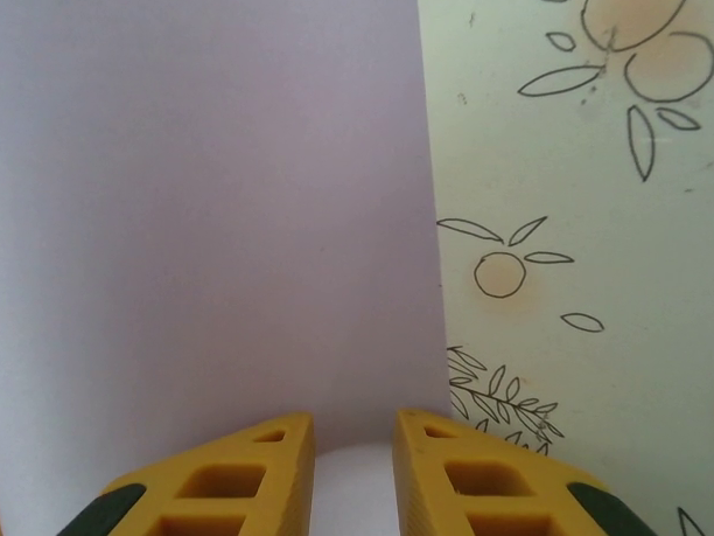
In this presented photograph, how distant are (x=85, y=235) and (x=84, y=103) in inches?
1.12

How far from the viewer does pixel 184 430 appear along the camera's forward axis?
10.8 cm

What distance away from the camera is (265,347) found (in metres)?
0.099

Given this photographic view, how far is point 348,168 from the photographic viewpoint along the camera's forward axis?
0.280 feet

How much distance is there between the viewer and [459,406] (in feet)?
0.284

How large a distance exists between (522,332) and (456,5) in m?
0.054

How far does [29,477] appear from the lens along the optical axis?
11.1 centimetres

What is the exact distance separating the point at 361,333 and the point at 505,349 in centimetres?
2.8

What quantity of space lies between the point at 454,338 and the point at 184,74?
7.4 centimetres

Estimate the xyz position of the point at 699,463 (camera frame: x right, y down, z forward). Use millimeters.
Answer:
(50, 29, 68)

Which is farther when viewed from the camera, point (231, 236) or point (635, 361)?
point (231, 236)

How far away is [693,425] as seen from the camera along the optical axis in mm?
67

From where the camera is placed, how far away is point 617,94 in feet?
0.210

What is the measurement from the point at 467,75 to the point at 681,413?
0.061 metres

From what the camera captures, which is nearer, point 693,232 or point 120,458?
point 693,232

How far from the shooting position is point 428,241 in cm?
8.3

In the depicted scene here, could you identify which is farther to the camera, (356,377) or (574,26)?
(356,377)

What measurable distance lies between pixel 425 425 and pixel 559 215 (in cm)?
4.3

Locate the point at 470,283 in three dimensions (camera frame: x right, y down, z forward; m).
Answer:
(0.020, 0.003, 0.081)

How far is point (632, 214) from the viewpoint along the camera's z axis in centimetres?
6.6

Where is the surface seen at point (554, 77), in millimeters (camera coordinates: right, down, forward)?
(29, -28, 68)
